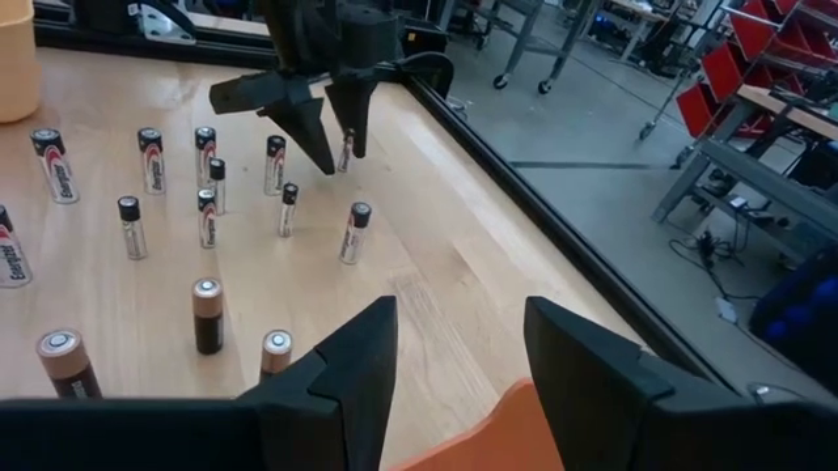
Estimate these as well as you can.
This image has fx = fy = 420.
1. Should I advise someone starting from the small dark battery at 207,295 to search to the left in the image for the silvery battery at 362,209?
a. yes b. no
b
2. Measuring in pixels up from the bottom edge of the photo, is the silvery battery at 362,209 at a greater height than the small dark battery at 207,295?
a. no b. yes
b
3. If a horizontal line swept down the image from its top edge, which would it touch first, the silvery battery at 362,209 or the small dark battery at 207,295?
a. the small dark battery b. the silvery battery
b
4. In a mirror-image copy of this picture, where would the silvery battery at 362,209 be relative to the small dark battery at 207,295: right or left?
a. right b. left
b
